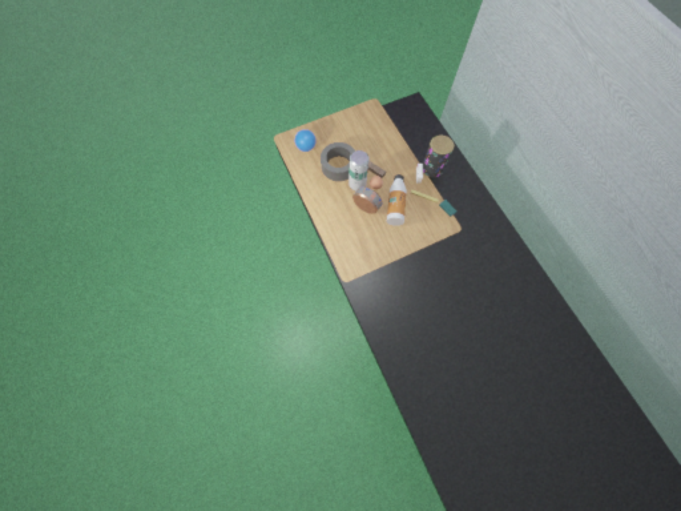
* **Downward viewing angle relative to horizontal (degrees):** 69
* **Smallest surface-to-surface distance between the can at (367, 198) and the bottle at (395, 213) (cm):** 1.9
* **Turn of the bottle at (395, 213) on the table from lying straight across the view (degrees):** 82
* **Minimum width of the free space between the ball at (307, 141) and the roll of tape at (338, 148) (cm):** 4.0
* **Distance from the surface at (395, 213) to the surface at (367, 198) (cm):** 9.1
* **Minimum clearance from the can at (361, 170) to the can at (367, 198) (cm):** 1.9
